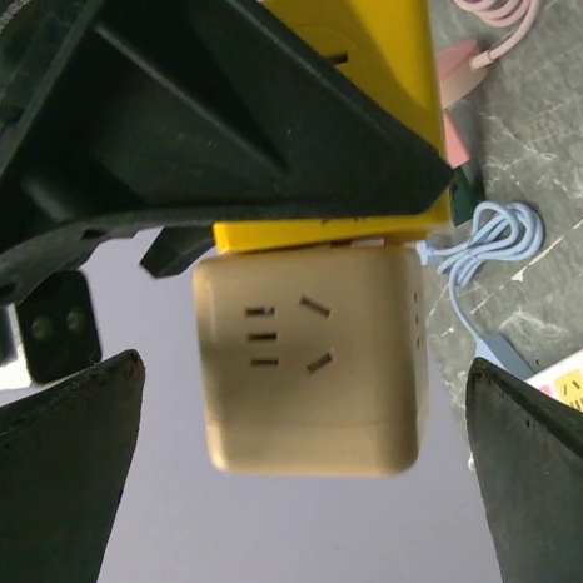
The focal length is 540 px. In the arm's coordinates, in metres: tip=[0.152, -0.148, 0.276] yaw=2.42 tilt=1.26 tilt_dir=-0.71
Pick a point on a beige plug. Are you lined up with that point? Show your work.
Beige plug: at (308, 313)
Going straight down, the gripper lands at: (305, 366)
Offset right in the picture ≈ 0.000 m
Offset up in the picture ≈ 0.023 m
Picture right, in the arm's axes = (cos(yaw), sin(yaw)) = (cos(2.42), sin(2.42)) = (-0.751, 0.661)
Picture up, in the arm's axes = (-sin(yaw), cos(yaw)) = (-0.661, -0.751)
Move = offset right * picture right + offset up * picture up = 0.000 * (-0.751, 0.661) + 0.023 * (-0.661, -0.751) = (-0.015, -0.017) m
Goal = tip + move = (0.152, -0.148) + (-0.015, -0.017) = (0.137, -0.165) m
Distance to move = sqrt((-0.015)^2 + (-0.017)^2) = 0.023 m
Lined up (within 0.02 m)? 0.023 >= 0.02, so no
